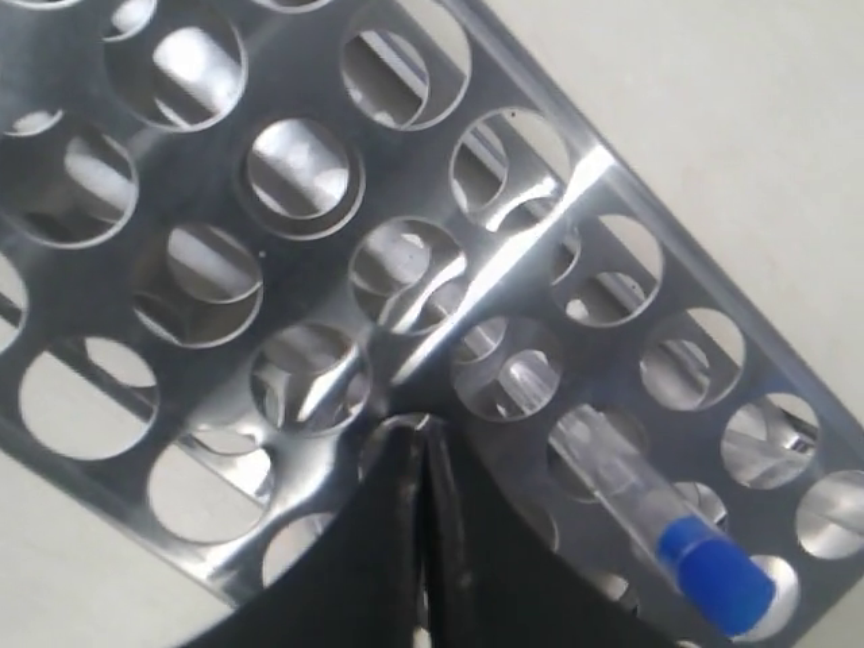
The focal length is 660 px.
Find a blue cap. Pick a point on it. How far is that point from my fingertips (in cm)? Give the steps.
Where the fingertips would meet: pixel (427, 473), depth ≈ 12.0 cm
Blue cap: pixel (718, 577), depth ≈ 10.3 cm
Ahead = object depth - fingertip depth = 10.3 - 12.0 = -1.7 cm
Right of the fingertips ≈ 4.5 cm
Down from the fingertips ≈ 1.1 cm
Total distance = sqrt(ahead^2 + right^2 + down^2) = sqrt((-1.7)^2 + 4.5^2 + 1.1^2) = 4.9 cm
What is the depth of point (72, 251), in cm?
10.8
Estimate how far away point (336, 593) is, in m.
0.068
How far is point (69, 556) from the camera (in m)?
0.203
